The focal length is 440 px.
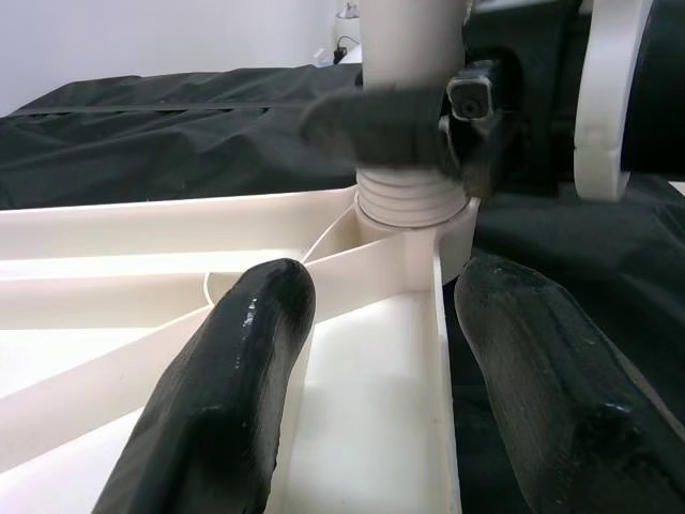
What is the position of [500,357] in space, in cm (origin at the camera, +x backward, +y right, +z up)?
(-7.6, 2.7, -1.8)

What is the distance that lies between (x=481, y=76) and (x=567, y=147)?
0.102 feet

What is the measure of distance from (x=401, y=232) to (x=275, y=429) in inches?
4.38

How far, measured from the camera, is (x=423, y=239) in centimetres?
17.1

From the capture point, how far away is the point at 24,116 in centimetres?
43.9

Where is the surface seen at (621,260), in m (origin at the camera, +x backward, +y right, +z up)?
(-0.188, 0.119, -0.002)

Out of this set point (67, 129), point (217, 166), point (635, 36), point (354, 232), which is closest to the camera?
point (635, 36)

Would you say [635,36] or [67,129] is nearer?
[635,36]

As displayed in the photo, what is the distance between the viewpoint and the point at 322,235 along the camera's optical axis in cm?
19.5

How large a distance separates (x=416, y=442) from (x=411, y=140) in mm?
94

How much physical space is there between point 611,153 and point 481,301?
60mm

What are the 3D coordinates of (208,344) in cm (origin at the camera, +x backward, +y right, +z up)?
(-6.5, -2.1, -1.3)

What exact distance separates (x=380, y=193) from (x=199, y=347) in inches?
4.37

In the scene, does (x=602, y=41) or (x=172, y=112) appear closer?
(x=602, y=41)

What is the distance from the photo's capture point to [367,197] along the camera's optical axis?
0.562ft

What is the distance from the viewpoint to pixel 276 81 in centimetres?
43.3

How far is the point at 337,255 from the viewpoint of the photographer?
0.573 ft

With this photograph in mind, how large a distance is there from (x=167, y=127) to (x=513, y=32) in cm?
31.7

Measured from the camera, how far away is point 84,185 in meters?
0.310

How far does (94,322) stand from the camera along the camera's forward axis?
193 mm

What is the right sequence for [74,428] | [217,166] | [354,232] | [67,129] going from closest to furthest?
[74,428] < [354,232] < [217,166] < [67,129]

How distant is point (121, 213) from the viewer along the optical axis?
0.694 ft

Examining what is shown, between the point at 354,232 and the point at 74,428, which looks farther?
the point at 354,232
